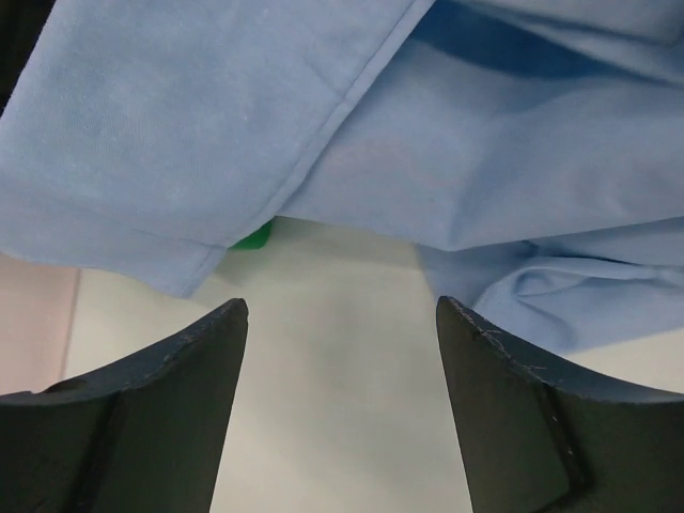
Along the tool's pointing axis, how far past the tip is the blue cloth @ column 136, row 171?
Answer: About 54 millimetres
Within 38 millimetres, is the end effector aimed at the blue cloth @ column 136, row 171? (yes/no)
Answer: No
